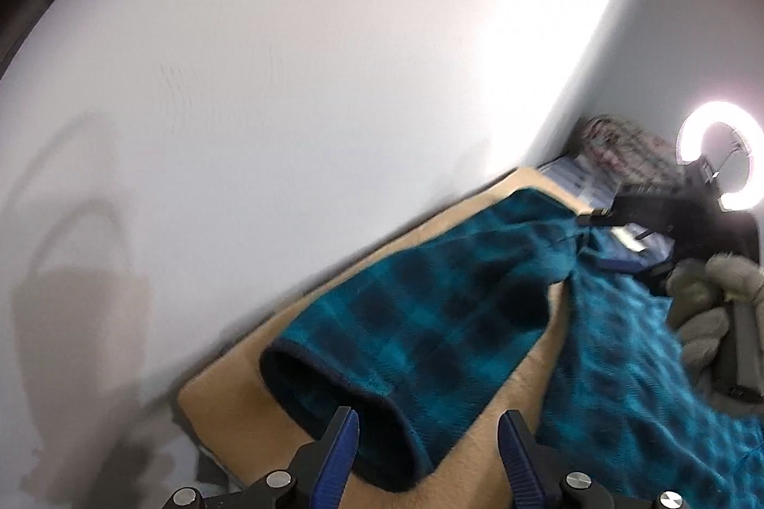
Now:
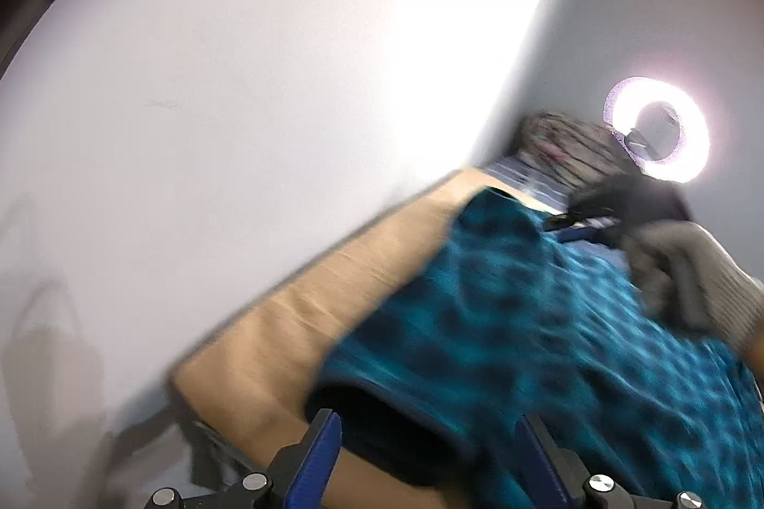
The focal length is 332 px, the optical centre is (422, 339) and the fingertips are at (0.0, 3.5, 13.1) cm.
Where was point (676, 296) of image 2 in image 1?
[732, 350]
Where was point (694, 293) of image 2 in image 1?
[752, 353]
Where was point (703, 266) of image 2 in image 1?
out of view
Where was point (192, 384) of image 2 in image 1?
[196, 402]
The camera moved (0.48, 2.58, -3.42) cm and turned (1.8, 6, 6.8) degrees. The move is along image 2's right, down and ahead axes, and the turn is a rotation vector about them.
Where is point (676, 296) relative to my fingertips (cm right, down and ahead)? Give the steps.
In image 1: (732, 350)
Lens distortion: too large to triangulate
Estimated depth ~ 20.6 cm
Right of the camera ~ 20.1 cm
Down from the camera ~ -3.4 cm
Offset = (right, down, depth) - fingertips = (20.1, -3.4, 20.6) - (0.0, 3.5, 13.1) = (20.1, -6.9, 7.5) cm
If I closed now, would that point be between the fingertips? no
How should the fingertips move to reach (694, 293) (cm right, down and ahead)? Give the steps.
In image 1: (752, 353)
Lens distortion: too large to triangulate
Estimated depth ~ 19.1 cm
Right of the camera ~ 21.0 cm
Down from the camera ~ -3.5 cm
Offset = (right, down, depth) - fingertips = (21.0, -3.5, 19.1) - (0.0, 3.5, 13.1) = (21.0, -7.0, 6.0) cm
If I closed now, would that point be between the fingertips? no
